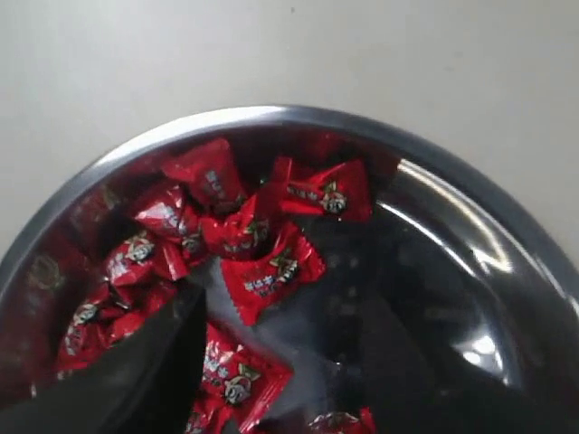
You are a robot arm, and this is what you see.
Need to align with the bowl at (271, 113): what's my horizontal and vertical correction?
Slide 0.005 metres to the left and 0.044 metres up.
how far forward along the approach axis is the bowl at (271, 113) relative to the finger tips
The bowl at (271, 113) is 0.060 metres ahead.
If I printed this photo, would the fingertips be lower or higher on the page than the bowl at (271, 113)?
In the photo, the fingertips appear lower than the bowl at (271, 113).
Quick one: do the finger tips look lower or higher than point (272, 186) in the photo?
In the photo, the finger tips appear lower than point (272, 186).
